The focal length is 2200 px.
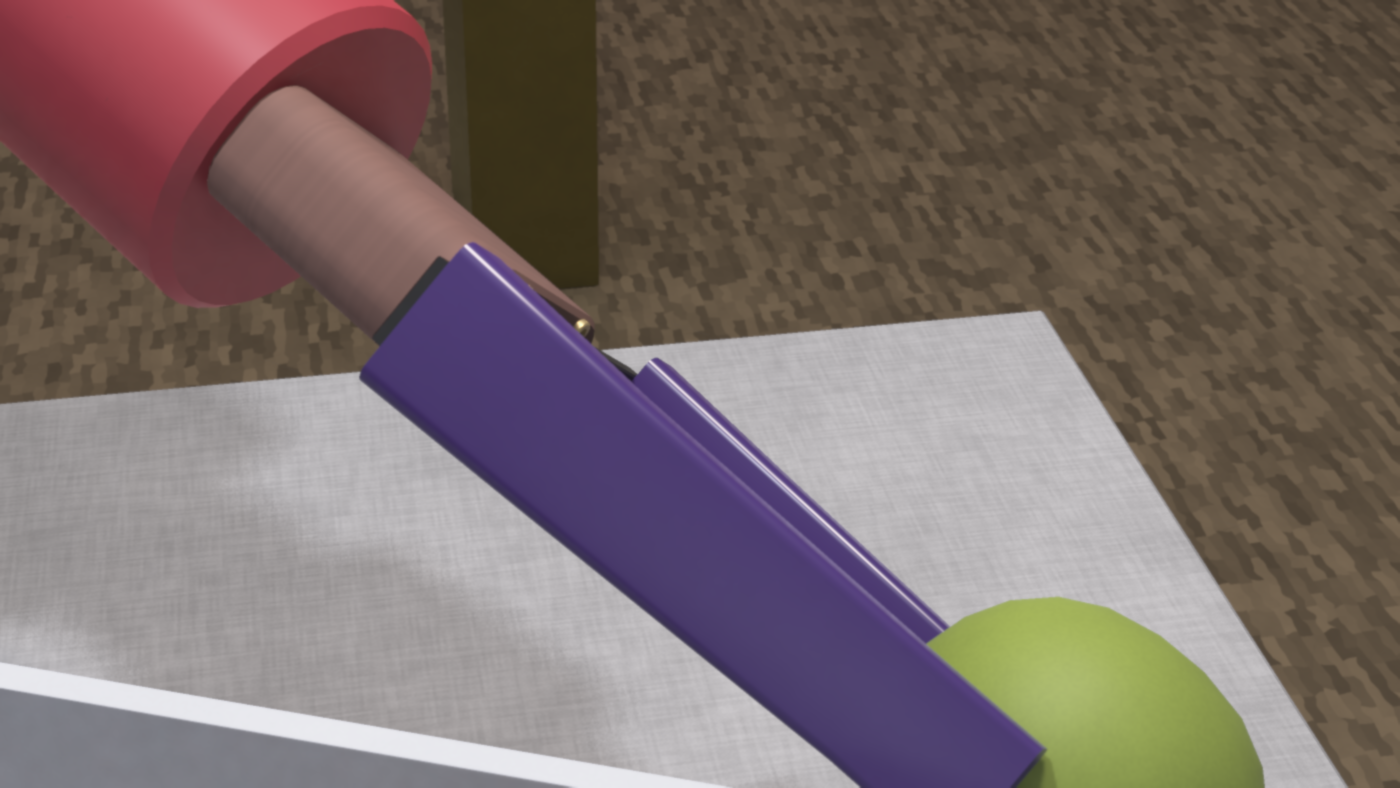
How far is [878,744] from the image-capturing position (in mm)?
340

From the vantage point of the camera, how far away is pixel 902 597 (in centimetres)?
42.7

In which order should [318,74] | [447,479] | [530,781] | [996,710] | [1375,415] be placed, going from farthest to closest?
[1375,415] → [447,479] → [318,74] → [996,710] → [530,781]

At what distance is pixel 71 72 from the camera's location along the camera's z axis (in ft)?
1.340

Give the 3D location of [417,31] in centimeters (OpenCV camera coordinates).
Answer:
(-5.6, -7.1, 43.2)

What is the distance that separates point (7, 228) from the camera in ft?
7.413

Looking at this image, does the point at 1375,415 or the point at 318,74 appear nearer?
the point at 318,74

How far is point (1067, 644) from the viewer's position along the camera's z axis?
1.170 feet

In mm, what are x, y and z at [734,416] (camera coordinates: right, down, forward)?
(11, 7, 705)

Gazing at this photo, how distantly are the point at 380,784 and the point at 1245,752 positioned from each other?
5.53 inches

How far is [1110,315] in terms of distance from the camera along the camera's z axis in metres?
2.147

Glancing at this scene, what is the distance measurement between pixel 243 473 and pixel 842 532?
0.291 meters

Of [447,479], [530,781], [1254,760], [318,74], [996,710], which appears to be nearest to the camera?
[530,781]

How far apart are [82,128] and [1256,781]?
0.241m

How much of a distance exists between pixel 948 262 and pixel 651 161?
375mm

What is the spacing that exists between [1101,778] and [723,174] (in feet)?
6.780

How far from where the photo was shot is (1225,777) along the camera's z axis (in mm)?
351

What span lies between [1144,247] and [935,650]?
1949 mm

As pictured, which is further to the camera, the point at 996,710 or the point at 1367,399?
the point at 1367,399

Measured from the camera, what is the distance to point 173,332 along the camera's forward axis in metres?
2.092

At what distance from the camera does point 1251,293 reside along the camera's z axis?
2.187 metres

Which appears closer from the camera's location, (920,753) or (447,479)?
(920,753)

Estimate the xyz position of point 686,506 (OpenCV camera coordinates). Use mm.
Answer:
(-2, 18, 343)
